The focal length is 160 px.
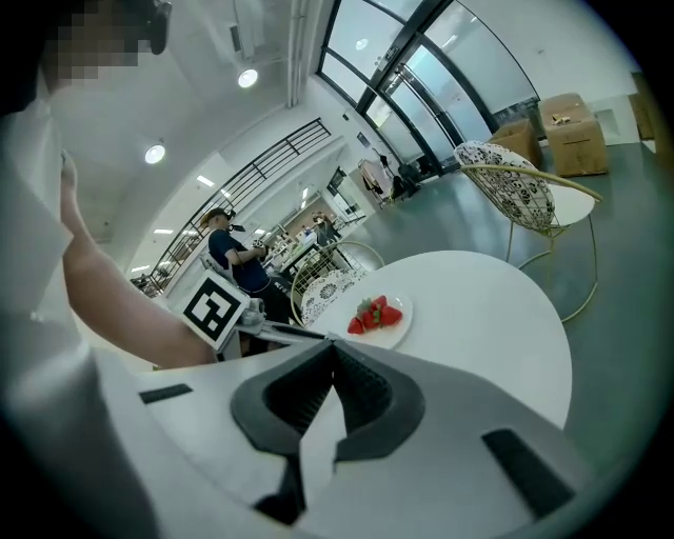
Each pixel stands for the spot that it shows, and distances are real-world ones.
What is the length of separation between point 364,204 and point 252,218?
11.473 feet

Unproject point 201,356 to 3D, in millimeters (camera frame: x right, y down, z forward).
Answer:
(-154, 104, 136)

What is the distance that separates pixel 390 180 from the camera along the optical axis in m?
3.73

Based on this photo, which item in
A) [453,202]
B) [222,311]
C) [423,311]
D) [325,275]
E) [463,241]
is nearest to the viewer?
[222,311]

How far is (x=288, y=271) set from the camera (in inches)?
84.99

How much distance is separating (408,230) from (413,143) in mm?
2514

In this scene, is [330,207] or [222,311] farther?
[330,207]

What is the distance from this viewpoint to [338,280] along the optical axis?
92.0 centimetres

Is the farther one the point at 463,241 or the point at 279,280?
the point at 279,280

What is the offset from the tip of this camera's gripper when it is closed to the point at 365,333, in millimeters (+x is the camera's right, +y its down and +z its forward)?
(60, 63, 156)

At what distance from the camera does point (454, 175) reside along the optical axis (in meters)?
2.72

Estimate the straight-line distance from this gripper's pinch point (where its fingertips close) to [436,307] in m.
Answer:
0.19

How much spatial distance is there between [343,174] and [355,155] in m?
0.71

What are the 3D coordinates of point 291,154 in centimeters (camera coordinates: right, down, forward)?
(-132.3, -333.9, 408.1)

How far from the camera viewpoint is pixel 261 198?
163.94 inches

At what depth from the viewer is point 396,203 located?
396.1 centimetres

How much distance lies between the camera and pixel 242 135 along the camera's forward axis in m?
3.67

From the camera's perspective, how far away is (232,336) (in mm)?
148

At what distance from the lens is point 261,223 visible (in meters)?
4.55

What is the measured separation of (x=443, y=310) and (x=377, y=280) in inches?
7.89

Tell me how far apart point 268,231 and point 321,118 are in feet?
13.32

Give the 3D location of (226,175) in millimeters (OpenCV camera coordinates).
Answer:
(-3321, -2786, 3923)

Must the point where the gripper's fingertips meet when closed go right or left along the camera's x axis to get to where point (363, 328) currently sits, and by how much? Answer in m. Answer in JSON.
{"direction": "right", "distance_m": 0.056}

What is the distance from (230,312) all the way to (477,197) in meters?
2.79

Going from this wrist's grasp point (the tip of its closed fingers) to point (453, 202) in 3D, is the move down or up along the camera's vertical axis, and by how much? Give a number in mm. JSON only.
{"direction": "up", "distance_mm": 1049}

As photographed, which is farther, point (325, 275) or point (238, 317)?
point (325, 275)

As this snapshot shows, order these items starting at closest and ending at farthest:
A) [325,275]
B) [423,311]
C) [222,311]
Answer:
[222,311], [423,311], [325,275]
